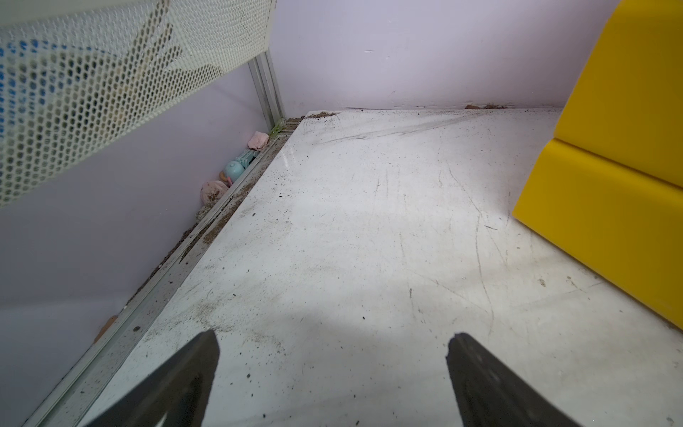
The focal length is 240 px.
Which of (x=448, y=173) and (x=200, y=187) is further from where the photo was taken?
(x=200, y=187)

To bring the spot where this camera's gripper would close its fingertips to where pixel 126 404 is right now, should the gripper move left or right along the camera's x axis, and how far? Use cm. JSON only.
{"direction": "left", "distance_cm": 5.3}

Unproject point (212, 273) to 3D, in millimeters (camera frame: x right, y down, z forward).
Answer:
(-117, 56, 228)

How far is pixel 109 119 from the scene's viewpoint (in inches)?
5.05

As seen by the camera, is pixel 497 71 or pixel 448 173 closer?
pixel 448 173

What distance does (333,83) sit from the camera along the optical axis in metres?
0.423

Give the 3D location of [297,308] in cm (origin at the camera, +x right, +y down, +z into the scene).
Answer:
(-3.0, 7.4, 19.3)

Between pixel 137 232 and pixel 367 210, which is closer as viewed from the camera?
pixel 367 210

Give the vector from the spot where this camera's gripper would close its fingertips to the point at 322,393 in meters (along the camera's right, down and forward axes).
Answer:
(-0.008, 0.058, 0.056)

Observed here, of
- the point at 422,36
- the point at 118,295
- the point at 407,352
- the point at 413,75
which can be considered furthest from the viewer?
the point at 413,75

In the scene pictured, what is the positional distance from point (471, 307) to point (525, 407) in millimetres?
122

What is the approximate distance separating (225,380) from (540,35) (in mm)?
482

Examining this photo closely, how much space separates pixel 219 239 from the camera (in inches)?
10.18

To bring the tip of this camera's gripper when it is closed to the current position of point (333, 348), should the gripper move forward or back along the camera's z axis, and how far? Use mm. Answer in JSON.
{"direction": "forward", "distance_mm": 73}

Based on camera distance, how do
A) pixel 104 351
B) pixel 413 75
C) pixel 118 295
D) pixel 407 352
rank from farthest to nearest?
1. pixel 413 75
2. pixel 118 295
3. pixel 104 351
4. pixel 407 352

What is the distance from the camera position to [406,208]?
250 millimetres

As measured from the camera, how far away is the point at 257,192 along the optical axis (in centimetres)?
30.4

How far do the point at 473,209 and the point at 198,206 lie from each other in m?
0.353

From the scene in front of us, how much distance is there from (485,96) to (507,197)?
0.671 ft

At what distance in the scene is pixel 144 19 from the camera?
0.123m

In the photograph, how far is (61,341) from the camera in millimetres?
221

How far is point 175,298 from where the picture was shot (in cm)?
21.6

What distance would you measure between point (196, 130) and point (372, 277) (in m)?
0.305

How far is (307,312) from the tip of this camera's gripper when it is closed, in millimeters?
99

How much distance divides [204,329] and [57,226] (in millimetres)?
164

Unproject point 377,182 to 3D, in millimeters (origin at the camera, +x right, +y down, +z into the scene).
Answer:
(49, -30, 285)

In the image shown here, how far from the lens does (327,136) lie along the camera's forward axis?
14.91 inches
